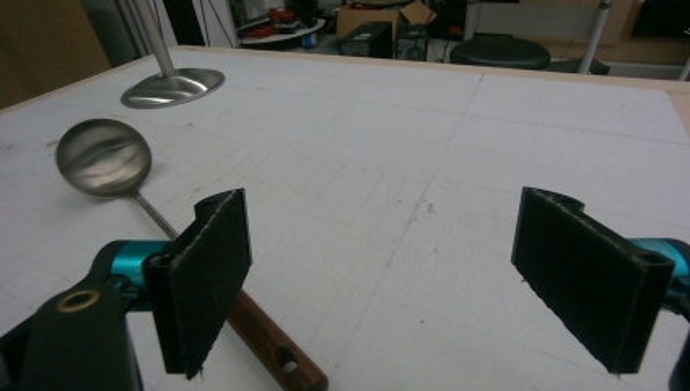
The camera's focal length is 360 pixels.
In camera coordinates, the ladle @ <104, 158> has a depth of 0.307 metres.
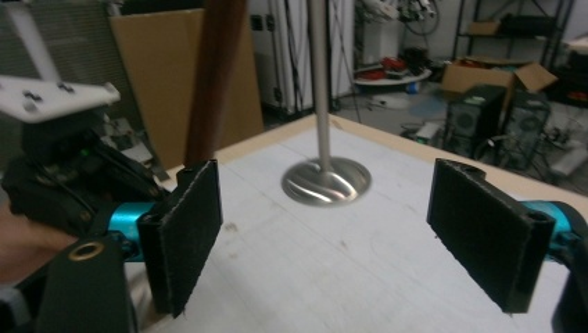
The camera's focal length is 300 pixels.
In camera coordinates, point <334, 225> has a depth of 0.405 metres.
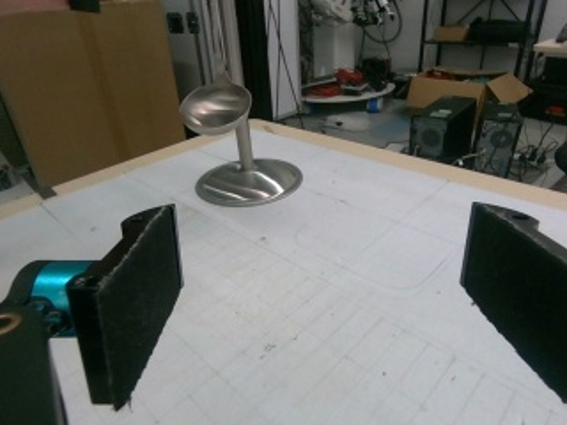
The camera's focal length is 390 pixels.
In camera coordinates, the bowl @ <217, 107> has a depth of 0.447 metres.
